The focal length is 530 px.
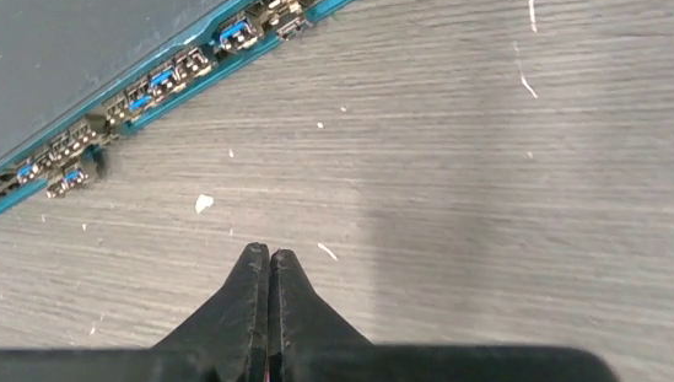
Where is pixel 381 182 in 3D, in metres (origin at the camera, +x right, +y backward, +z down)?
(0.016, -0.206, -0.003)

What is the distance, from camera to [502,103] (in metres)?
0.188

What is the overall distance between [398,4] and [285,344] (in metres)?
0.155

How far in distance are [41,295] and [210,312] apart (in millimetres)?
250

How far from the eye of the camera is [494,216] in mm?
190

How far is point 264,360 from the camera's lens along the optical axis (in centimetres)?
7.3

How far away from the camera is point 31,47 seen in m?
0.224

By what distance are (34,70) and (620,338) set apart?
0.817 ft

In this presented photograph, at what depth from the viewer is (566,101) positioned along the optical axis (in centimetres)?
18.0

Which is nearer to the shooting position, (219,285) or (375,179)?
(375,179)

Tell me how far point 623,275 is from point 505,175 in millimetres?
47

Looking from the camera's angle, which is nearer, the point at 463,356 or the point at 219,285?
the point at 463,356

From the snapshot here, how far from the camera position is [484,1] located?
7.43 inches

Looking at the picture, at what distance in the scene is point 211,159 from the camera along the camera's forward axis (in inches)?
9.37

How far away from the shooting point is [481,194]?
7.54 inches

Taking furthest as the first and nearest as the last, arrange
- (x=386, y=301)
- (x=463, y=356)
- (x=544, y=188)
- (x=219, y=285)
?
(x=219, y=285)
(x=386, y=301)
(x=544, y=188)
(x=463, y=356)

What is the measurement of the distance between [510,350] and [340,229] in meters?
0.178

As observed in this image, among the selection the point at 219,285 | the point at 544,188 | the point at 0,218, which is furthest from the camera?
the point at 0,218

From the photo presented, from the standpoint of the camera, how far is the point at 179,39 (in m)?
0.190

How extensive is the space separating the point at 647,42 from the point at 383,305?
123 mm

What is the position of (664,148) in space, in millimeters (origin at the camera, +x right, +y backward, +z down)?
(98, -170, -13)

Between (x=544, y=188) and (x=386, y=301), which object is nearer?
(x=544, y=188)

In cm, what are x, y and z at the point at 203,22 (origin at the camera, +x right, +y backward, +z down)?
(-4.8, -18.5, -6.0)
